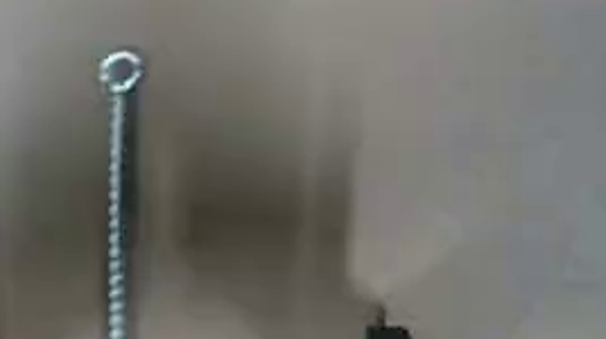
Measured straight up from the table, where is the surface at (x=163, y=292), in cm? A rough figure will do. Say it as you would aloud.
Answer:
zero centimetres
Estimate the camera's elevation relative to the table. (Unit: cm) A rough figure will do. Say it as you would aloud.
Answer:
fourteen centimetres
